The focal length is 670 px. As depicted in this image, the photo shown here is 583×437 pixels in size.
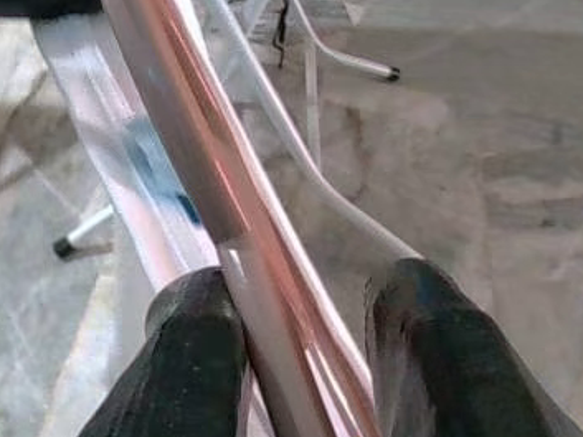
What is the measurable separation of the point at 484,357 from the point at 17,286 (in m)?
1.09

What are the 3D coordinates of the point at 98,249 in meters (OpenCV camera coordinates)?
(-0.327, 0.053, 1.114)

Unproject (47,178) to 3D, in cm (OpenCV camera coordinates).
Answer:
(-45.6, -7.4, 123.5)

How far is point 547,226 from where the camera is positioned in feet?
3.92

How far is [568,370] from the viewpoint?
98.7 centimetres

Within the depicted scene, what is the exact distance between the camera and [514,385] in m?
0.07

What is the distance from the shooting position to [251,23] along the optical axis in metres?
0.92

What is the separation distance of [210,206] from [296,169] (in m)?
1.19

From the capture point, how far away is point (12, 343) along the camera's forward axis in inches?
38.51

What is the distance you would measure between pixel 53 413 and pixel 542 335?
2.385ft

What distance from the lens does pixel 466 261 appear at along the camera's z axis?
112.7 centimetres

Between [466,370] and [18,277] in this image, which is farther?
[18,277]

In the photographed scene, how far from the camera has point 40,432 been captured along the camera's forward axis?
88.0 centimetres

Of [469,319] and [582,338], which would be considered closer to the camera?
[469,319]

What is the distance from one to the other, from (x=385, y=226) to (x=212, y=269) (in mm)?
1099

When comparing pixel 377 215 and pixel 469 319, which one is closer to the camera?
pixel 469 319

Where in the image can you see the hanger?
(207,195)

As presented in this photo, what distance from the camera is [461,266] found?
3.677ft
